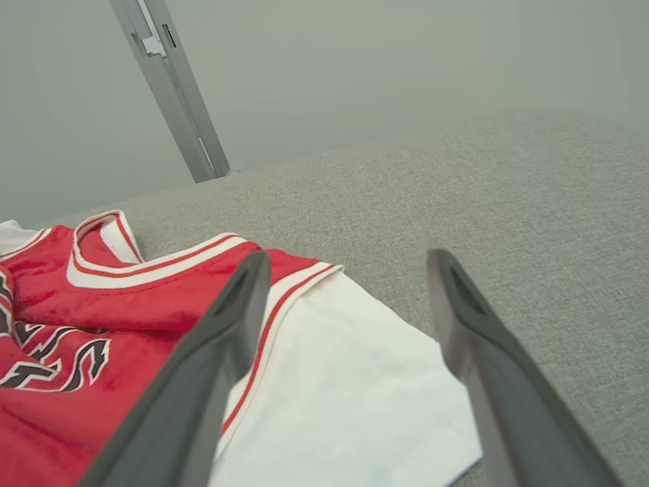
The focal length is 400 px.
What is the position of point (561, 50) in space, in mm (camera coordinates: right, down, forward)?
(414, -336, 662)

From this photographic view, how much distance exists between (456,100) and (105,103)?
608 millimetres

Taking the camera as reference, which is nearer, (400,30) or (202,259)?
(202,259)

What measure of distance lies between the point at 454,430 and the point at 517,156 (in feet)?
0.833

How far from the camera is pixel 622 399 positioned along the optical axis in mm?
164

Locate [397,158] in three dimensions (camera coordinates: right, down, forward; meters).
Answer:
(0.070, -0.082, 0.377)

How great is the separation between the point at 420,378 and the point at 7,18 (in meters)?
0.760

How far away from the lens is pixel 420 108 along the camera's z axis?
0.710 m

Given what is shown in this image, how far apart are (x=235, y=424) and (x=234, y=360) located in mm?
117

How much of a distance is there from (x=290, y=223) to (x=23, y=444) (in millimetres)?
205

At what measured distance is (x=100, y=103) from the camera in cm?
65.5

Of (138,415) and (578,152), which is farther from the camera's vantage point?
(578,152)

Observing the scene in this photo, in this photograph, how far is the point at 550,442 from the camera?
0.206ft

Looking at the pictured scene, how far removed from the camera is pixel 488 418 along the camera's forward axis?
2.80 inches

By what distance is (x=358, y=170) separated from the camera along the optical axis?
1.217 ft

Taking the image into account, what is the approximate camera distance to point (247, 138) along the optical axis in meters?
0.728

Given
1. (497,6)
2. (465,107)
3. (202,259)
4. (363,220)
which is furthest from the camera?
(465,107)

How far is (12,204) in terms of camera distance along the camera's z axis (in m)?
0.744

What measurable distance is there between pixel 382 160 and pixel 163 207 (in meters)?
0.224

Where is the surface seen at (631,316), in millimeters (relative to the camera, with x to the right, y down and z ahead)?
(153, 36, 192)

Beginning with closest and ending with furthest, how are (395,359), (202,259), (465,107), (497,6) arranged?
(395,359)
(202,259)
(497,6)
(465,107)

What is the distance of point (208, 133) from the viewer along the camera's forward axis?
0.715m
